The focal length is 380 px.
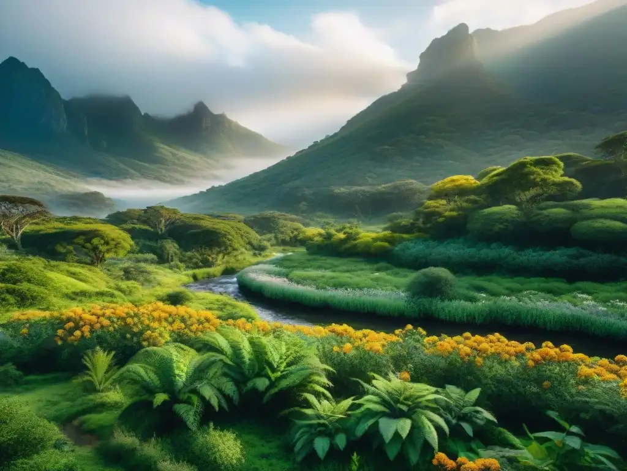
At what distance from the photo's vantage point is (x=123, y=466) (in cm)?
482

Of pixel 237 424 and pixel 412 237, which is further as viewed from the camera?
pixel 412 237

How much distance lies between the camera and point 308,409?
538cm

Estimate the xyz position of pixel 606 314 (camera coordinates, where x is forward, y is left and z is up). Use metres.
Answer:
(14.95, -11.65, -3.15)

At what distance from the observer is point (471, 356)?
6.94 meters

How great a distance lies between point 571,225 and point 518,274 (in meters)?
5.81

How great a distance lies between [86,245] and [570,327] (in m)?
27.8

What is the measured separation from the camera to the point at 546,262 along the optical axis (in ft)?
69.6

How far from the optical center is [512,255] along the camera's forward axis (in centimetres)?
2286

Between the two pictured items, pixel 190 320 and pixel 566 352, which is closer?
pixel 566 352

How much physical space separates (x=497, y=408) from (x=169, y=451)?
517 centimetres

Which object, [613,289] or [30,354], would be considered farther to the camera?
[613,289]

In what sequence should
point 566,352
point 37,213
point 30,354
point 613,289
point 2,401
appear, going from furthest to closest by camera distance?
1. point 37,213
2. point 613,289
3. point 30,354
4. point 566,352
5. point 2,401

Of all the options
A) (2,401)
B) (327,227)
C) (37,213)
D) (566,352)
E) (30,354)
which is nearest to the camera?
(2,401)

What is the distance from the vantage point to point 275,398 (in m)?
6.29

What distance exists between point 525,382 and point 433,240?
2396 centimetres

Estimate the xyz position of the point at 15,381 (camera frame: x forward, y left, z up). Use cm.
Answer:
(718, 569, -278)

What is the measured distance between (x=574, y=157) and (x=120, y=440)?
4929cm

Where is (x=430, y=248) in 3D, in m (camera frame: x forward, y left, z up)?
(27.09, -8.41, -0.95)

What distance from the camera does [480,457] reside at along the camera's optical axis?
15.4 feet

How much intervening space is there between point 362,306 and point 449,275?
4.47m

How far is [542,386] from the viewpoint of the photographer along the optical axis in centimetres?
629

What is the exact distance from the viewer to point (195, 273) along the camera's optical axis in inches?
1227
